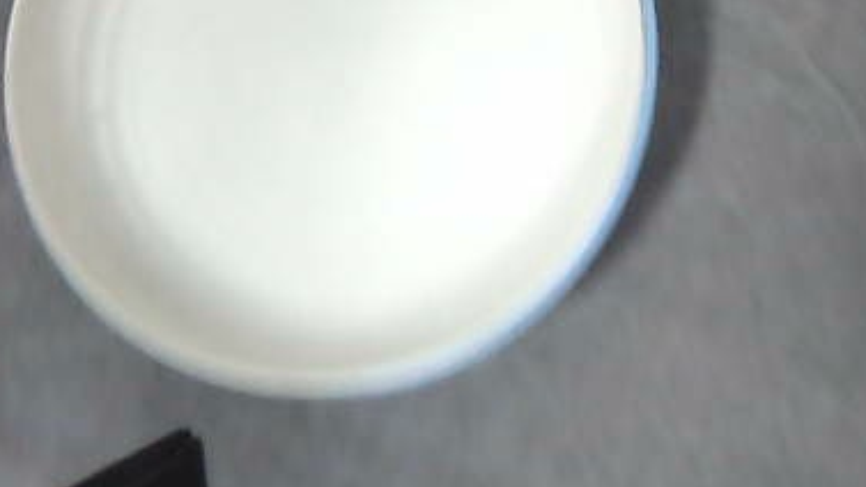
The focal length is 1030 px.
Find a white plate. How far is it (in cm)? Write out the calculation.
Pixel: (331, 60)
Edge pixels: (8, 65), (655, 65)
Size in pixels = 655 - 8 = 647 px
Real size ≈ 20.9 cm
Depth = focal length · real size / size in pixels = 1030 · 20.9 / 647 = 33.3 cm
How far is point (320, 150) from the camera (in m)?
0.334
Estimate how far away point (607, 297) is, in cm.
31.6
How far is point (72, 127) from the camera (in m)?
0.348
